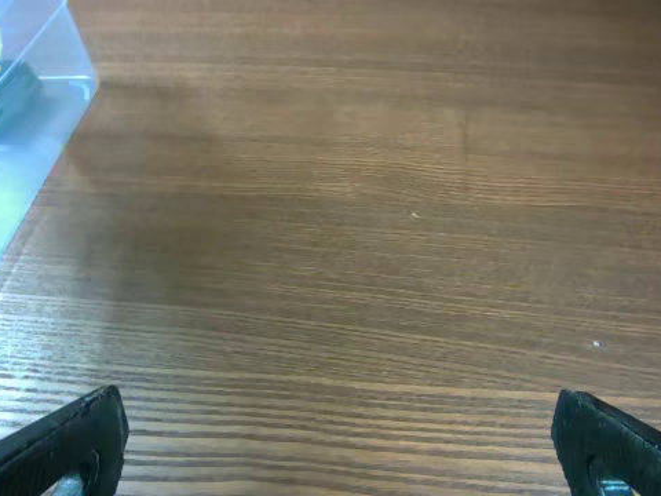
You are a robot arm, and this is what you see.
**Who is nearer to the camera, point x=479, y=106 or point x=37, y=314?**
point x=37, y=314

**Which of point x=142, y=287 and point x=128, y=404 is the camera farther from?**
point x=142, y=287

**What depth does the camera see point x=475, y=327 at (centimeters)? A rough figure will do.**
approx. 23 cm

